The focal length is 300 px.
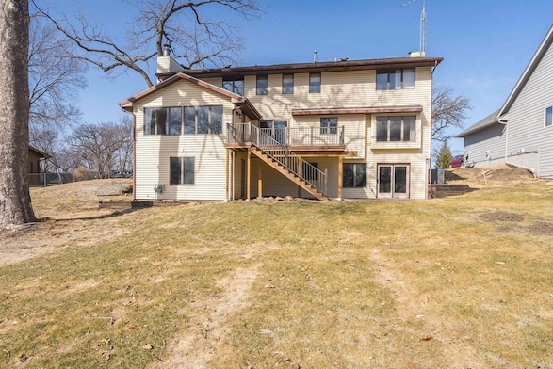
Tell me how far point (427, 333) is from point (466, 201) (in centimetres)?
1150

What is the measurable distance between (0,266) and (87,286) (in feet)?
10.2

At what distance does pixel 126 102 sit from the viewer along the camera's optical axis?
16.0 metres

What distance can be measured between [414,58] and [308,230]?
43.7 feet

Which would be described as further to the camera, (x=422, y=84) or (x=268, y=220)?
(x=422, y=84)

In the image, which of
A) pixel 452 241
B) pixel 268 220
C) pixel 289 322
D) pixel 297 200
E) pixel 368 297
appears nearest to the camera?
pixel 289 322

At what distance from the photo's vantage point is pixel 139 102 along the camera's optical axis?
16135mm

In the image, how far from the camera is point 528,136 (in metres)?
19.9

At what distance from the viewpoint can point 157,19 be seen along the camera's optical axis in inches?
929

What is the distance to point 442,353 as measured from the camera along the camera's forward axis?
3.38 m

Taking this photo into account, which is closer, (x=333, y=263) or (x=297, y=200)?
(x=333, y=263)

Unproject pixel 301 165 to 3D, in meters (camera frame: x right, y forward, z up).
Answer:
(1.43, 17.03, 1.10)

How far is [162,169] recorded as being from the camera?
1600 cm

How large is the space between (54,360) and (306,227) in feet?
23.5

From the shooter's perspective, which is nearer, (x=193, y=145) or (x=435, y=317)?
(x=435, y=317)

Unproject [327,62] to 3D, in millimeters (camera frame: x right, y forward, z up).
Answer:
(3029, 18079, 7320)

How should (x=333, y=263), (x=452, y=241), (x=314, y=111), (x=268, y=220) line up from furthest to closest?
(x=314, y=111) > (x=268, y=220) > (x=452, y=241) > (x=333, y=263)

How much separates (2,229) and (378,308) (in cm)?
1185

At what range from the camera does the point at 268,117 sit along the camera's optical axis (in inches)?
737

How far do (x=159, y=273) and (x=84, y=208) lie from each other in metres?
11.8

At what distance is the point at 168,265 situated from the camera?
6.44m

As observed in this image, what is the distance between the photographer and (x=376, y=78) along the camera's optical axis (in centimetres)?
1796

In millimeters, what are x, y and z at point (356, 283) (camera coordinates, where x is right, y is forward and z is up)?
(1417, 5309, -1768)
